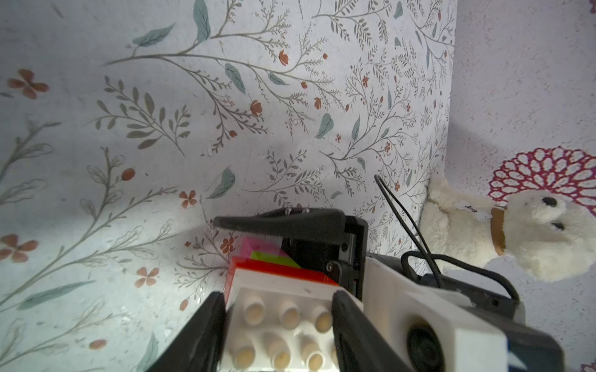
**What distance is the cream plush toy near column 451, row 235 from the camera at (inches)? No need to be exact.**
Roughly 16 in.

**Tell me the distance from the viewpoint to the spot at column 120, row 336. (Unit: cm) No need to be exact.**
The depth is 13 cm.

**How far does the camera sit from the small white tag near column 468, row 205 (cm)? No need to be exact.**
I'd estimate 41 cm.

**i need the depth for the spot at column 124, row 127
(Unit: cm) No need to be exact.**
The spot at column 124, row 127 sits about 12 cm away.

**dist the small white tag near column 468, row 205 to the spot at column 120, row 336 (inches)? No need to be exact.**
roughly 22 in

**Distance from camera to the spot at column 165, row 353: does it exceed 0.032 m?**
Yes

